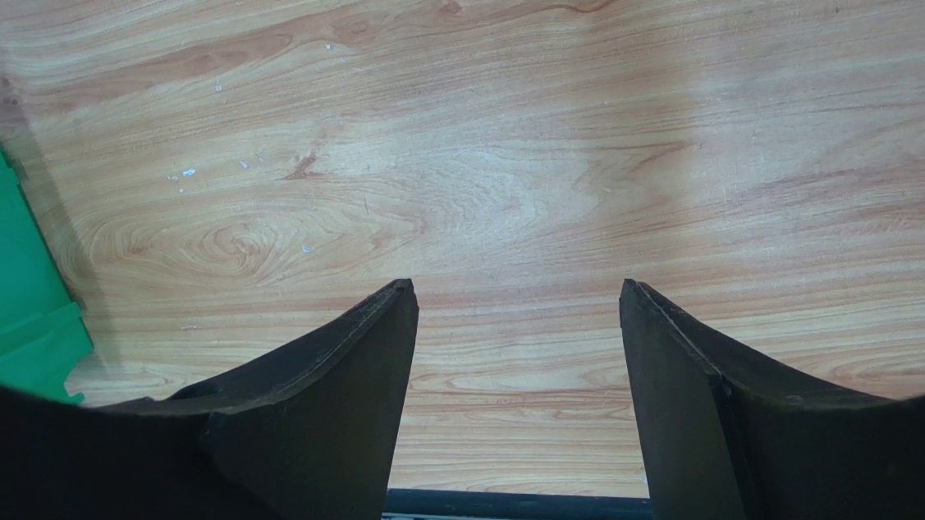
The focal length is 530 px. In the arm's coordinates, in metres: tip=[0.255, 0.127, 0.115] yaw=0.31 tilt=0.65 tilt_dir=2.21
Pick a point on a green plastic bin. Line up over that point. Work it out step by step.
Green plastic bin: at (45, 342)
Where the gripper would land: (572, 214)
Offset right in the image ≈ -0.320 m
Offset up in the image ≈ -0.089 m
Image right, in the arm's axes = (cos(yaw), sin(yaw)) = (cos(0.31), sin(0.31)) = (0.952, 0.305)
Image up, in the arm's axes = (-sin(yaw), cos(yaw)) = (-0.305, 0.952)
Move = offset right * image right + offset up * image up = -0.320 * (0.952, 0.305) + (-0.089) * (-0.305, 0.952) = (-0.277, -0.182) m
New position = tip + move = (0.255, 0.127) + (-0.277, -0.182) = (-0.022, -0.055) m
Distance to move = sqrt((-0.277)^2 + (-0.182)^2) = 0.331 m
Lined up already (within 0.02 m)? 0.331 >= 0.02, so no
